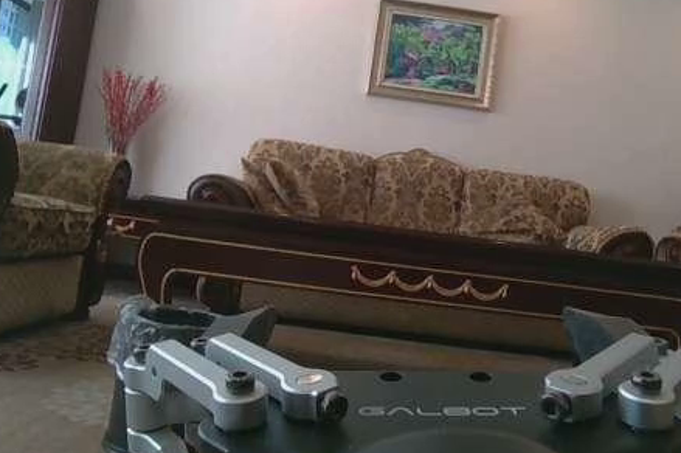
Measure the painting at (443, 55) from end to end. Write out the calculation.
True size ≈ 77.6 cm
Edges: (375, 46), (493, 62)
Size in pixels = sqrt((493 - 375)^2 + (62 - 46)^2) = 119 px
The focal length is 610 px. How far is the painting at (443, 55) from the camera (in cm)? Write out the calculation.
Distance = focal length * true size / size in pixels = 610 * 77.6 / 119 = 397.8 cm
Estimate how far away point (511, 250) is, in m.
1.725
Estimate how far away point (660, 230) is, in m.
3.882
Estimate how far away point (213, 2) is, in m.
3.930
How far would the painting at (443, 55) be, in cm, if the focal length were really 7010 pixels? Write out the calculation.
Distance = focal length * true size / size in pixels = 7010 * 77.6 / 119 = 4571.2 cm
